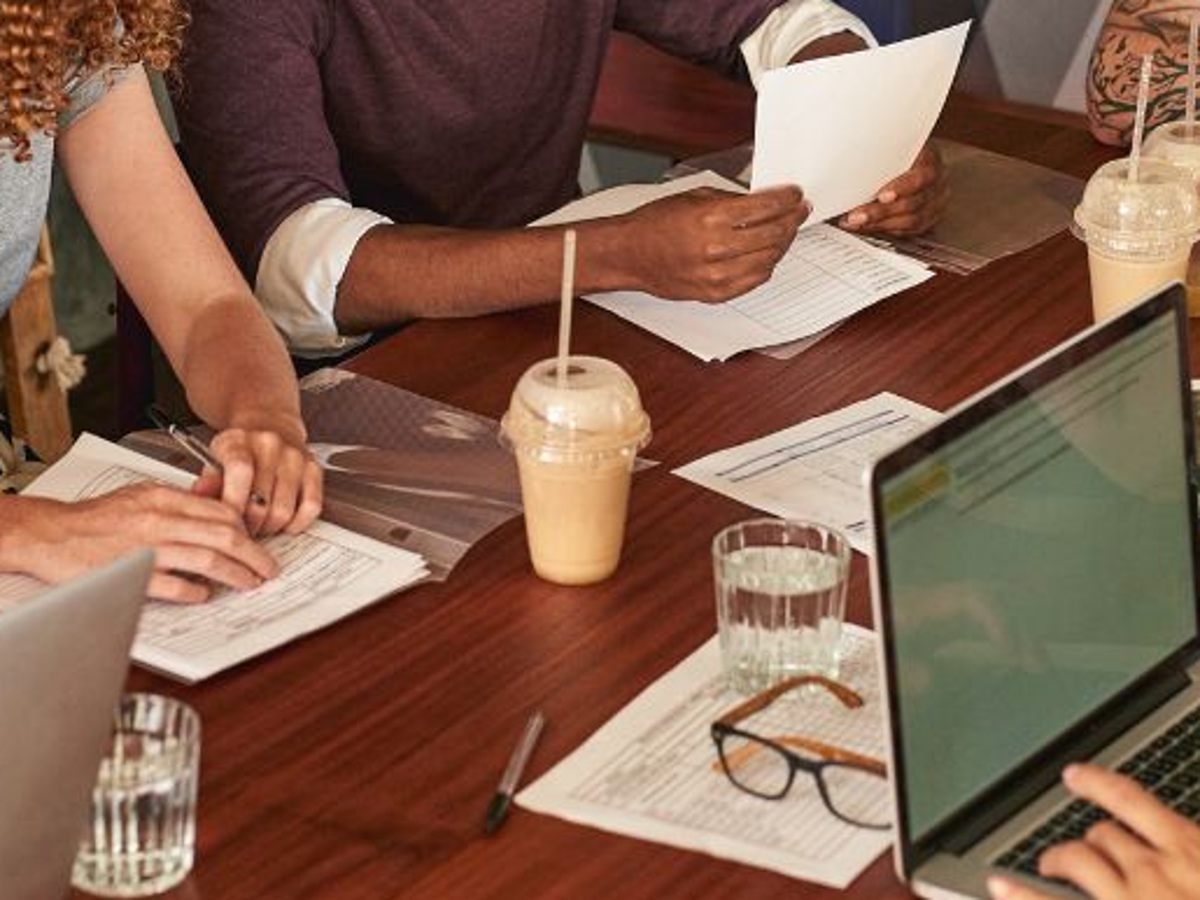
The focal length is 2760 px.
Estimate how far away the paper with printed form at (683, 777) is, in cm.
158.8
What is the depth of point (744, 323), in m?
2.334
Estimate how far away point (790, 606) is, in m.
1.702
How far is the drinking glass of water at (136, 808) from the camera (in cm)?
149.4
